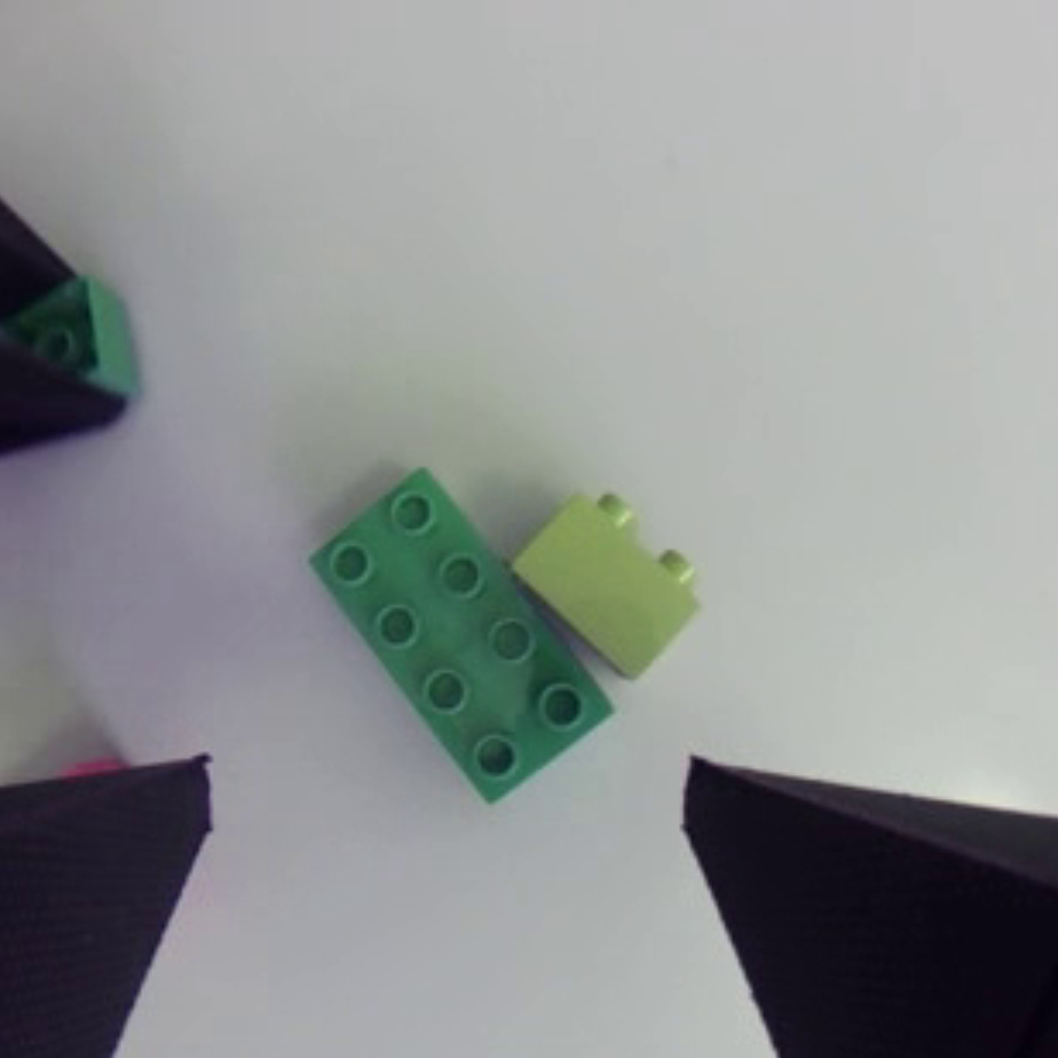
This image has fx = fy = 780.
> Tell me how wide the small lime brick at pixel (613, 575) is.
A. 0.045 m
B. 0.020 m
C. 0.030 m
B.
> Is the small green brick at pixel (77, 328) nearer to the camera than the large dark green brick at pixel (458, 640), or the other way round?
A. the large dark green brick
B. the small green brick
A.
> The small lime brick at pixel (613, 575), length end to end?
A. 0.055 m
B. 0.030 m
B.
